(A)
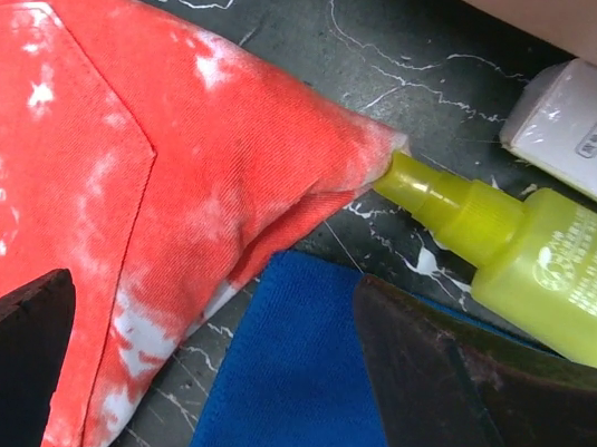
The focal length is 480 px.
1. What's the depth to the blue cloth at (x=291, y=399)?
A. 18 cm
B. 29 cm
A. 18 cm
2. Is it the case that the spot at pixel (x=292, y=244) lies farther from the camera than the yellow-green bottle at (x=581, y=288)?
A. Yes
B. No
A. Yes
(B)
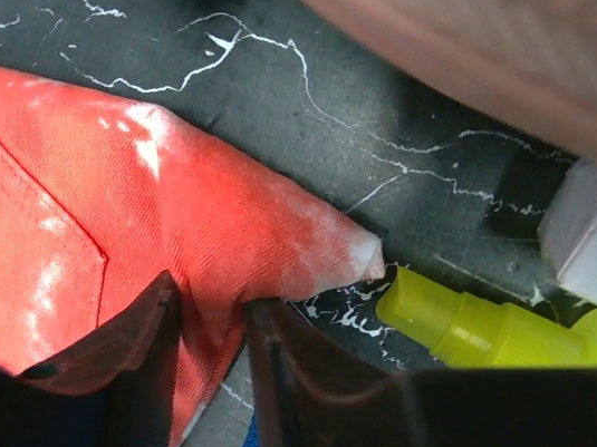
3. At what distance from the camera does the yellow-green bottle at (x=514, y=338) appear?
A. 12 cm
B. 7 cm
A. 12 cm
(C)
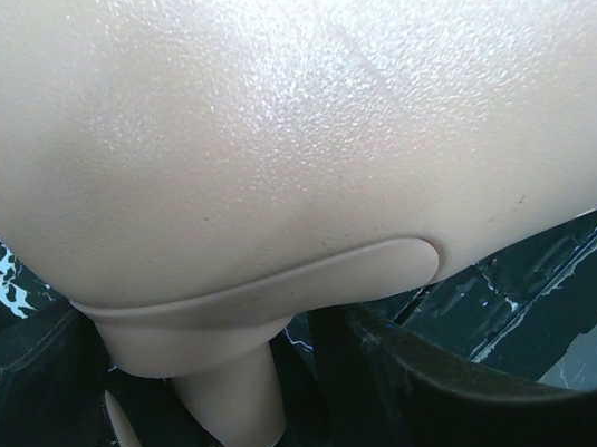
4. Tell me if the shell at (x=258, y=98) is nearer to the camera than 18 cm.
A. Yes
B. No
A. Yes
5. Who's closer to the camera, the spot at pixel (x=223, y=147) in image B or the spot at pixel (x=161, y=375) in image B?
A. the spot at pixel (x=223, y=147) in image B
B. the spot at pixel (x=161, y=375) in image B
B. the spot at pixel (x=161, y=375) in image B
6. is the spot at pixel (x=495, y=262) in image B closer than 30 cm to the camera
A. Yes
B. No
A. Yes
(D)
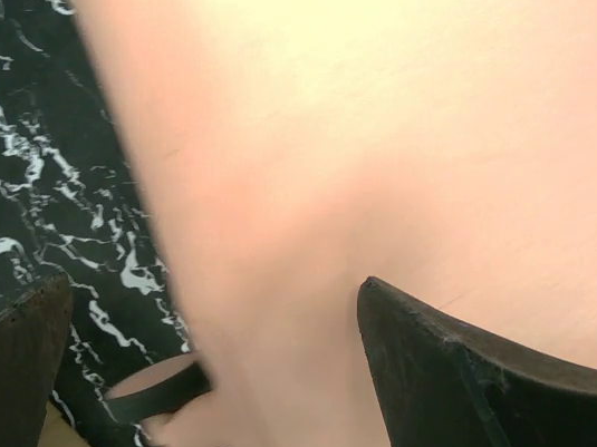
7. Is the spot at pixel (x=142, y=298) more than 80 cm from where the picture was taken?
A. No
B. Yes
A. No
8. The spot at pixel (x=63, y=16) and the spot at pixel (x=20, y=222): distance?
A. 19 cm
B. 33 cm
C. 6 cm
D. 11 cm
A. 19 cm
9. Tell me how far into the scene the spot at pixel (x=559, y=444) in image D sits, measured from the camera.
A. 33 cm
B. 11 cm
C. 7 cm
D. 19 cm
C. 7 cm
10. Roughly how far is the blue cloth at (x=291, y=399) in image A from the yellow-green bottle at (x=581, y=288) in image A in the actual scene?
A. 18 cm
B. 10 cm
B. 10 cm
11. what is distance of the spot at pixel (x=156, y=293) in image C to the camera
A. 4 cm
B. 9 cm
B. 9 cm
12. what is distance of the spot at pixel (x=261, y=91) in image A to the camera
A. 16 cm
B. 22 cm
A. 16 cm
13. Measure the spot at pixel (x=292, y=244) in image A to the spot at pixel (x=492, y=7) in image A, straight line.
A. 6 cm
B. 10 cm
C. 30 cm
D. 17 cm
B. 10 cm
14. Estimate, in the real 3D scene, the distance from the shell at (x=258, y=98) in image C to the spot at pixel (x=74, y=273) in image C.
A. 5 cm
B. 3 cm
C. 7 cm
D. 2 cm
A. 5 cm
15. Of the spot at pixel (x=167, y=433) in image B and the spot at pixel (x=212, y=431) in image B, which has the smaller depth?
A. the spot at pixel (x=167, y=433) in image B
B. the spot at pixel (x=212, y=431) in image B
A. the spot at pixel (x=167, y=433) in image B
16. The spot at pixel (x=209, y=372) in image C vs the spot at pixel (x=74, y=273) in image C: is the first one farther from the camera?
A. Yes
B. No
A. Yes
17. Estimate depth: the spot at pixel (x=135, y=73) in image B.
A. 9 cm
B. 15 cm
B. 15 cm
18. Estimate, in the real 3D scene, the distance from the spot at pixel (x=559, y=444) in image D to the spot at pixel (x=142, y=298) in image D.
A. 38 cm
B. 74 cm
A. 38 cm
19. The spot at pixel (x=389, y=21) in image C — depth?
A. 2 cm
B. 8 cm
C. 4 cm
B. 8 cm
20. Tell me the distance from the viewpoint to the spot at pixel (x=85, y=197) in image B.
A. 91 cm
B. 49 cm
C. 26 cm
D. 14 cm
D. 14 cm
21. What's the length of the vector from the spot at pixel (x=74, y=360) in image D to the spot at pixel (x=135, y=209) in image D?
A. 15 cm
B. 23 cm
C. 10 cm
A. 15 cm
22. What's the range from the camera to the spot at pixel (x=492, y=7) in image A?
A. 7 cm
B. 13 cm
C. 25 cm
B. 13 cm
